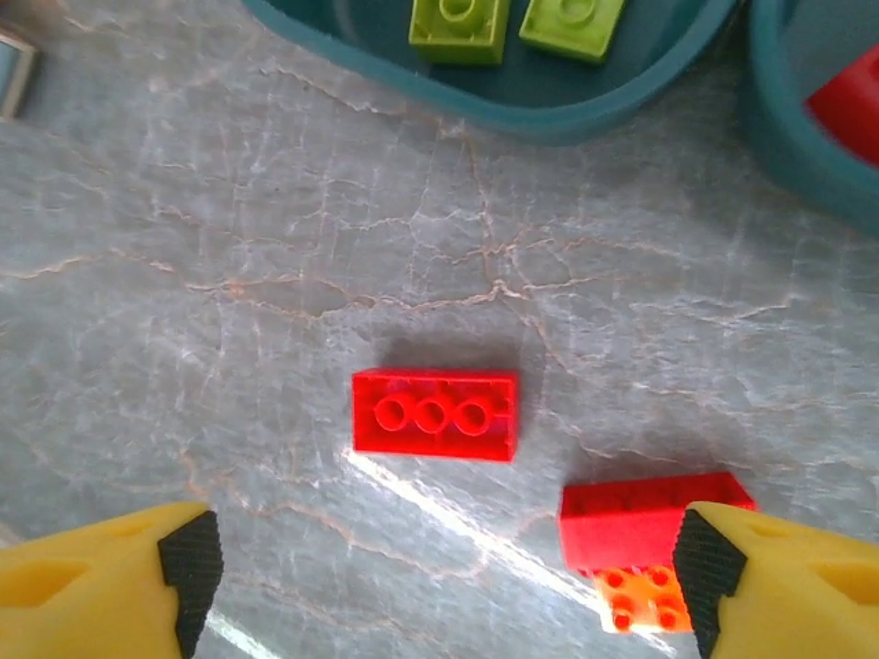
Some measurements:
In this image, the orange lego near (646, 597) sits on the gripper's right.
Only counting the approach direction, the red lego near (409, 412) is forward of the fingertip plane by 103 millimetres.
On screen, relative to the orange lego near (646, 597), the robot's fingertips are higher.
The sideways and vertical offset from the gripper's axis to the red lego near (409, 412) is 14 millimetres to the left and 49 millimetres down.
